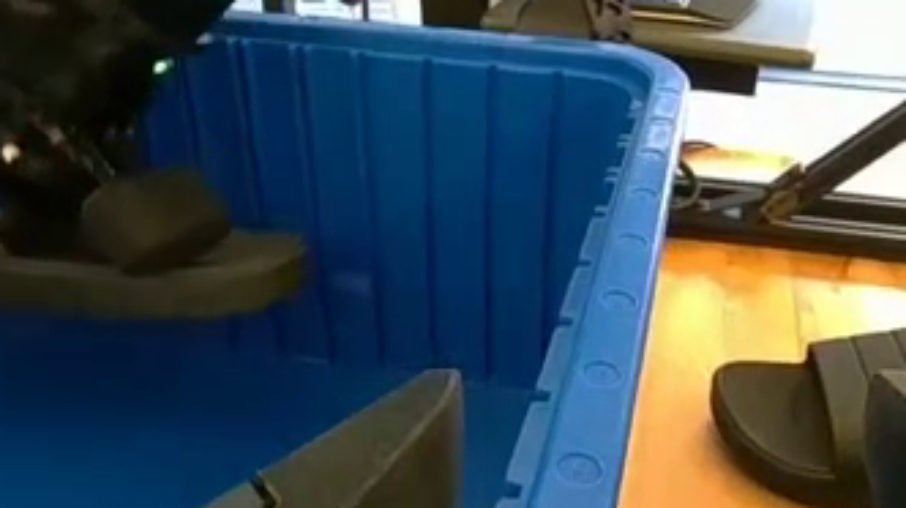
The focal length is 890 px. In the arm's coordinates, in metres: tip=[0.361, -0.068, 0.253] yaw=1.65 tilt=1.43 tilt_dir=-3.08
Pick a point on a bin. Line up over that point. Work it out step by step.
Bin: at (399, 159)
Spot straight below the gripper: below the picture
Offset right in the picture ~ -0.082 m
Offset up in the picture ~ 0.268 m
Picture right, in the arm's axes = (cos(yaw), sin(yaw)) = (cos(1.65), sin(1.65)) = (-0.079, 0.997)
Picture up, in the arm's axes = (-sin(yaw), cos(yaw)) = (-0.997, -0.079)
Move = offset right * picture right + offset up * picture up = -0.082 * (-0.079, 0.997) + 0.268 * (-0.997, -0.079) = (-0.261, -0.103) m
Goal = tip + move = (0.361, -0.068) + (-0.261, -0.103) = (0.100, -0.171) m
Distance to move = sqrt((-0.261)**2 + (-0.103)**2) = 0.281 m
Already lined up (within 0.02 m)? 0.281 >= 0.02, so no
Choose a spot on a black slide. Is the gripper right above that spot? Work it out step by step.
Black slide: at (787, 405)
Spot straight below the gripper: below the picture
Offset right in the picture ~ 0.124 m
Offset up in the picture ~ 0.314 m
Picture right, in the arm's axes = (cos(yaw), sin(yaw)) = (cos(1.65), sin(1.65)) = (-0.079, 0.997)
Picture up, in the arm's axes = (-sin(yaw), cos(yaw)) = (-0.997, -0.079)
Move = offset right * picture right + offset up * picture up = 0.124 * (-0.079, 0.997) + 0.314 * (-0.997, -0.079) = (-0.323, 0.099) m
Goal = tip + move = (0.361, -0.068) + (-0.323, 0.099) = (0.038, 0.031) m
Distance to move = sqrt((-0.323)**2 + 0.099**2) = 0.338 m
Lined up (within 0.02 m)? 0.338 >= 0.02, so no
